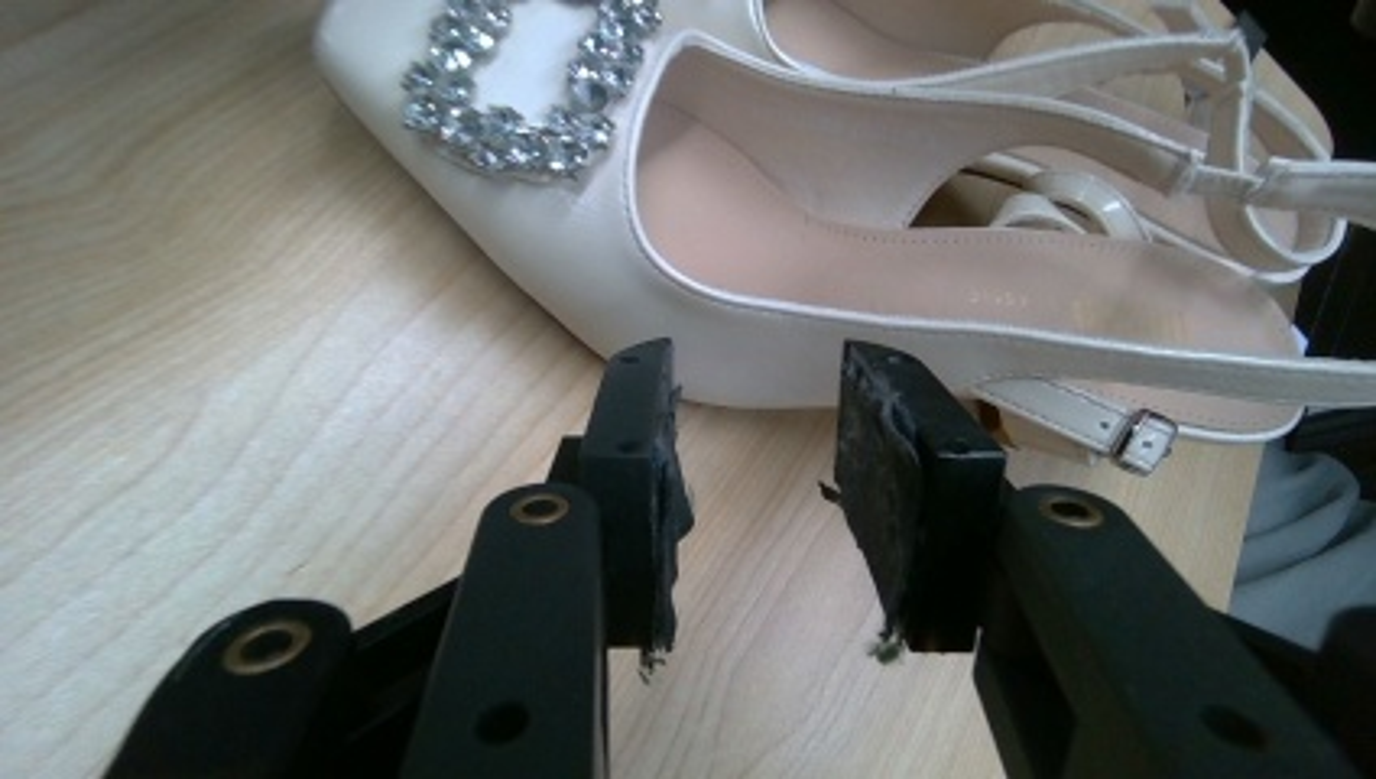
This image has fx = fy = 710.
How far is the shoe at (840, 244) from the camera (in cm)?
16.2
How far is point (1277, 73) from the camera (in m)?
0.393
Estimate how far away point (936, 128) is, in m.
0.162
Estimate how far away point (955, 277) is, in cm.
15.9
